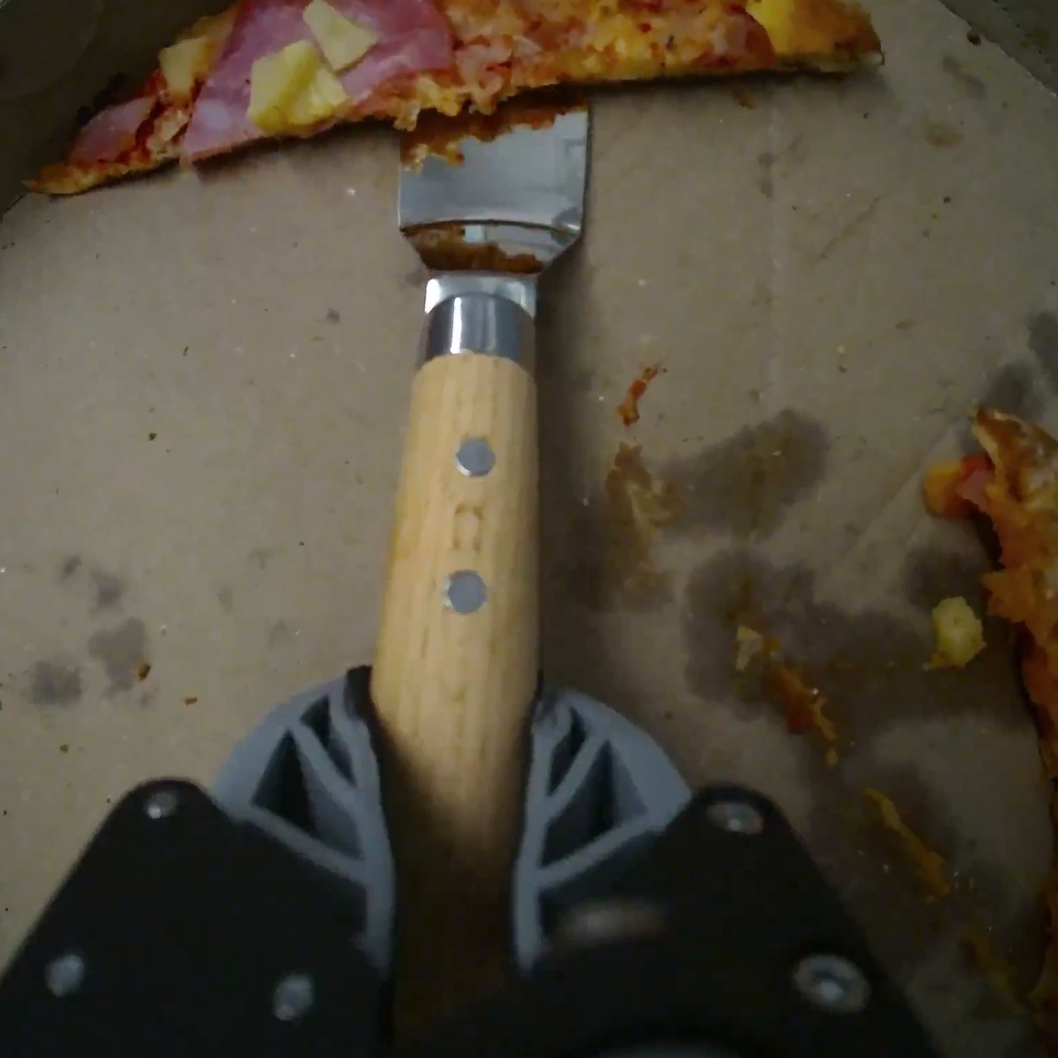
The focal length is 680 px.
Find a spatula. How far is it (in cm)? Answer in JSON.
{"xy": [487, 187], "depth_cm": 15.5}
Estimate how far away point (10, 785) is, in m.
0.138
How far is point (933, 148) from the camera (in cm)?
15.2
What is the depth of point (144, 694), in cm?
14.0
